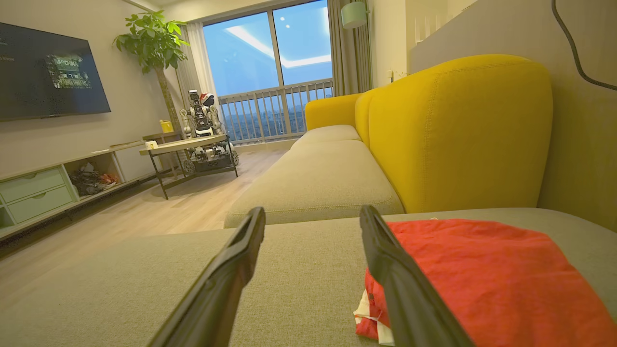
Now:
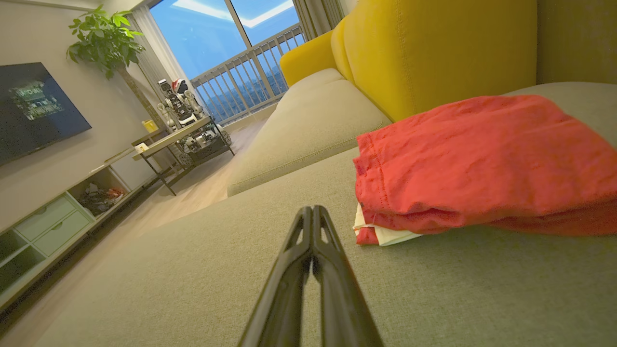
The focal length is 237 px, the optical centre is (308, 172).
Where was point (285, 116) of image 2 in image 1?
[298, 160]
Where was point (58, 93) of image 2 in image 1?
[92, 72]
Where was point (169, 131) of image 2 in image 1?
[183, 136]
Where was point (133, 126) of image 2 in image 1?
[150, 121]
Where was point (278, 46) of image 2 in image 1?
[308, 92]
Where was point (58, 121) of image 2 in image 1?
[81, 97]
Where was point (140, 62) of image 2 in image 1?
[178, 68]
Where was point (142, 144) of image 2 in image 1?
[153, 142]
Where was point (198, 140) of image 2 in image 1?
[207, 153]
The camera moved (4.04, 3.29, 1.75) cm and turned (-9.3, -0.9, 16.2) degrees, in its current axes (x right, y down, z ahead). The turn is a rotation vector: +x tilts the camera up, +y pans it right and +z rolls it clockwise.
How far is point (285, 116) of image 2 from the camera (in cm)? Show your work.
Match in image 1: (298, 160)
Lens distortion: small
With the camera's turn undone = (298, 160) rotated by (9.3, 0.9, -16.2) degrees = (293, 124)
Disparity in x = 293 - 285 = 8 px, too small to triangulate
Depth: about 110.5 cm
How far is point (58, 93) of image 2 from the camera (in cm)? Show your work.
Match in image 1: (92, 72)
Lens distortion: too large to triangulate
Depth: about 205.2 cm
